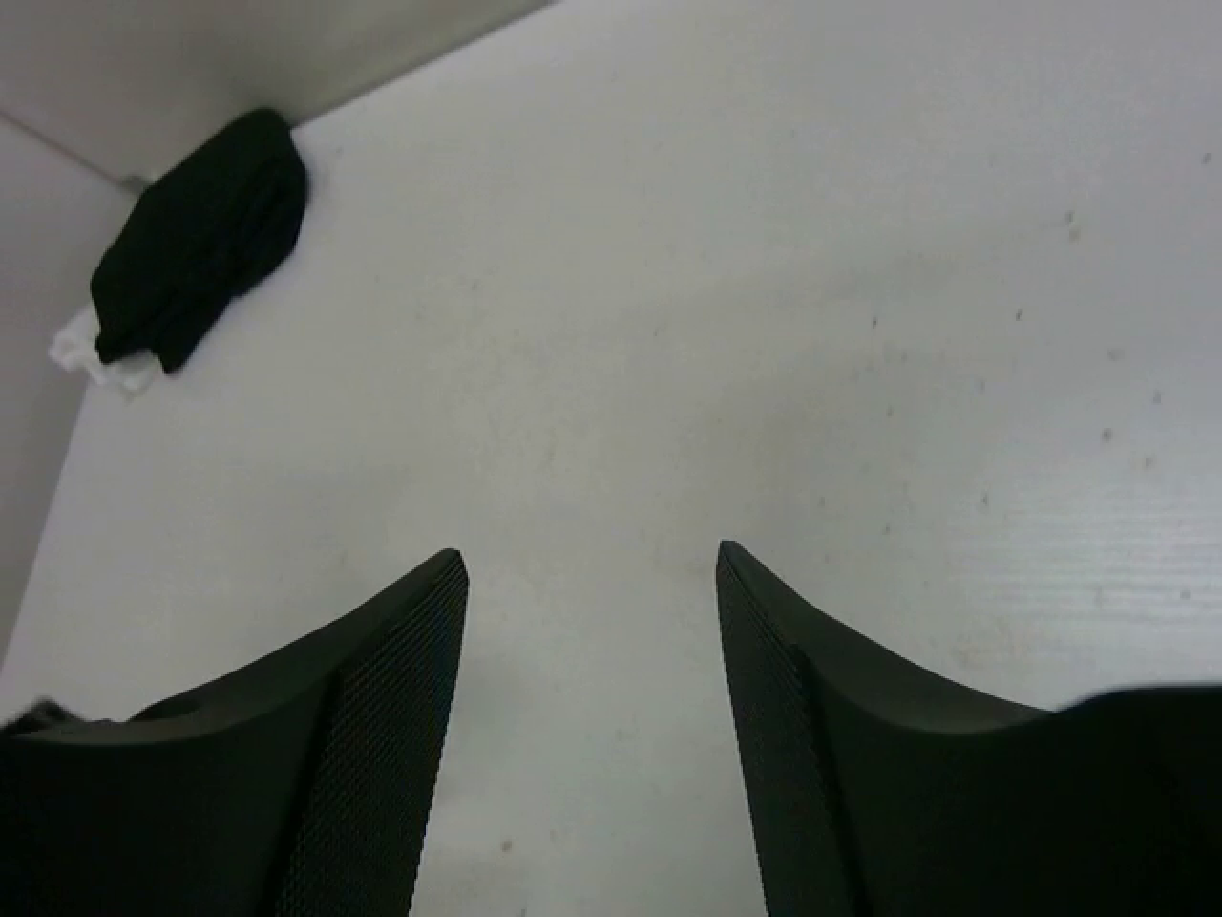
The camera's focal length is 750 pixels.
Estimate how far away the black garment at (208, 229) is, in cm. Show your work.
Physical size ≈ 22.6 cm
Opposite edges: (96, 346), (292, 143)
Size in the image = sqrt((292 - 96)^2 + (346 - 143)^2) = 282 px
Depth = focal length * physical size / size in the image = 750 * 22.6 / 282 = 60.1 cm
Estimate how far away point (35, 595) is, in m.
0.61
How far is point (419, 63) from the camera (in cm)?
55.3
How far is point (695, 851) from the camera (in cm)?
28.4
